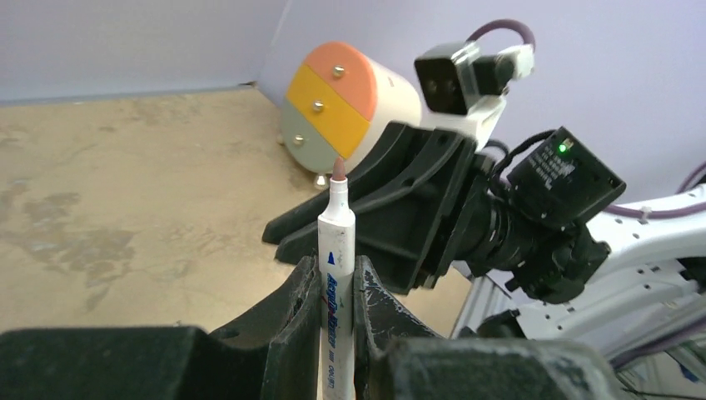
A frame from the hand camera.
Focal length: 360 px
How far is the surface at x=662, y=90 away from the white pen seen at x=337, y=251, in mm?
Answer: About 696 millimeters.
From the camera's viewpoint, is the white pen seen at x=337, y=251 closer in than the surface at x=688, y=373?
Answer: yes
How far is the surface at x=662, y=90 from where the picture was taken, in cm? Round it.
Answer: 57 centimeters.
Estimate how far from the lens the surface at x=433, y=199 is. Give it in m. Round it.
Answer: Its depth is about 0.21 meters.
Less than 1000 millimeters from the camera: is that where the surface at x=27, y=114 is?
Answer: yes
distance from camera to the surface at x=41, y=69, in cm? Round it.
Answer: Around 53 centimeters.
